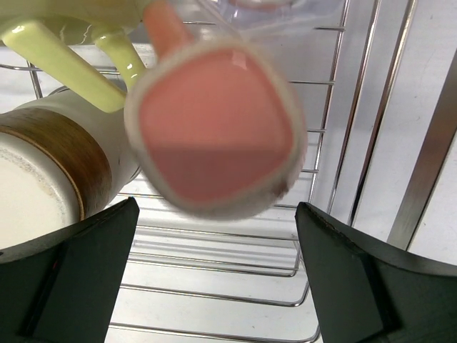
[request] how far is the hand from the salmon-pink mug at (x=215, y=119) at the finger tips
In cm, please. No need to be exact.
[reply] 6 cm.
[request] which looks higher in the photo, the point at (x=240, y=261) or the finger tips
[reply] The finger tips.
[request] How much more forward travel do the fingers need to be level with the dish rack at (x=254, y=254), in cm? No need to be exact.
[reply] 3 cm.
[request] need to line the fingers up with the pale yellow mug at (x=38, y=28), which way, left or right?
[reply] Left.
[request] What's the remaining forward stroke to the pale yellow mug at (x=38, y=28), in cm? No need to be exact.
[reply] 1 cm.
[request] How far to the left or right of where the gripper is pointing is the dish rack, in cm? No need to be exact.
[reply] 3 cm right.
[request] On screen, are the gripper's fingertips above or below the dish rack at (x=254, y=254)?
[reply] Above.
